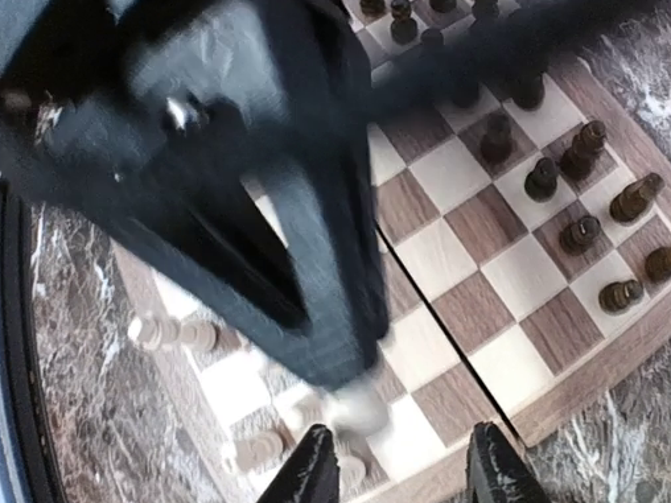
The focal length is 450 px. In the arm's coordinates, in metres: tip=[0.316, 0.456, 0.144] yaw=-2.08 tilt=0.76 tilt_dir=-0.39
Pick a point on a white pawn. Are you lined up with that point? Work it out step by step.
White pawn: pixel (247, 454)
Going straight down, the gripper lands at: (430, 401)
Offset right in the image: about -0.075 m
Offset up in the image: about -0.025 m
Image right, in the arm's axes = (cos(yaw), sin(yaw)) = (cos(-2.08), sin(-2.08)) = (-0.487, -0.873)
Image up, in the arm's axes = (-sin(yaw), cos(yaw)) = (0.873, -0.487)
Move = offset right * image right + offset up * image up = -0.075 * (-0.487, -0.873) + (-0.025) * (0.873, -0.487) = (0.015, 0.078) m
Goal = tip + move = (0.316, 0.456) + (0.015, 0.078) = (0.331, 0.534) m
Distance to move = sqrt(0.015^2 + 0.078^2) = 0.079 m
Lined up (within 0.02 m)? 0.079 >= 0.02, so no
